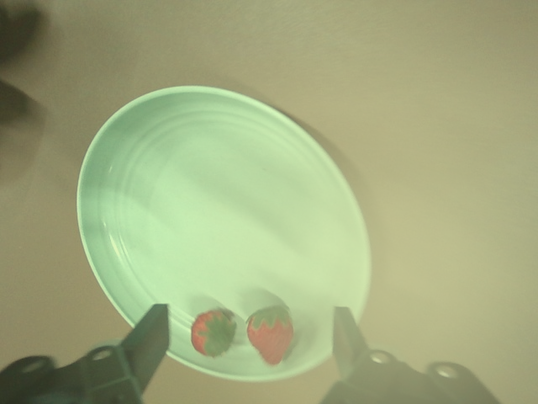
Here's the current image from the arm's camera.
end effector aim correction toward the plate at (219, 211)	1.0 in to the left, 2.1 in up
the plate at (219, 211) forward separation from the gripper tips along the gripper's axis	2.3 in
